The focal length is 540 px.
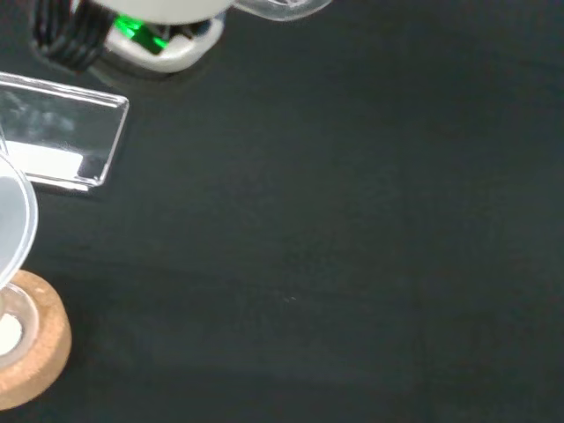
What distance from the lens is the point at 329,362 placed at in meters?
0.38

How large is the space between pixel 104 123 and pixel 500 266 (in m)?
0.35

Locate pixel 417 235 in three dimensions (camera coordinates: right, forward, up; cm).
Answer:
(11.2, 45.4, -2.0)

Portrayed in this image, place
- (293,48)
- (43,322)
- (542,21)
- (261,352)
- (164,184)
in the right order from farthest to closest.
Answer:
(542,21) → (293,48) → (164,184) → (261,352) → (43,322)

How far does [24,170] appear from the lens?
0.42 m

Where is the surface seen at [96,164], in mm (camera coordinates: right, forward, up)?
(-151, 434, 39)

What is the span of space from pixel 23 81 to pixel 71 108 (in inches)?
1.98

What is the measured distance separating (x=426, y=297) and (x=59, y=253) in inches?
10.86

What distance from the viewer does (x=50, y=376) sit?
32.4 cm

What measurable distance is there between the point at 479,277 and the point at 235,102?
0.866ft

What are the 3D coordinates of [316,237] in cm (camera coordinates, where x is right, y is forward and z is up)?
(2.6, 43.4, -2.0)

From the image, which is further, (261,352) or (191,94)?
(191,94)

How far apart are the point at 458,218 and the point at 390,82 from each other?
0.557ft

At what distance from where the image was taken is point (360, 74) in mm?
558

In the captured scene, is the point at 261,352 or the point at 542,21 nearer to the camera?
the point at 261,352

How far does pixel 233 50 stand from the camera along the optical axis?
1.781ft

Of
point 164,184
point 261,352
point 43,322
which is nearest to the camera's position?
point 43,322

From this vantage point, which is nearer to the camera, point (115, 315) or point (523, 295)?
point (115, 315)

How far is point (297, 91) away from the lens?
525 mm

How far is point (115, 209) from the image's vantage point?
16.32 inches

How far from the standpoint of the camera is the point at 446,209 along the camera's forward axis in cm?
47.7

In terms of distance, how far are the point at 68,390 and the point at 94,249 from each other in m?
0.10

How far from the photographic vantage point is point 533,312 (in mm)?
434
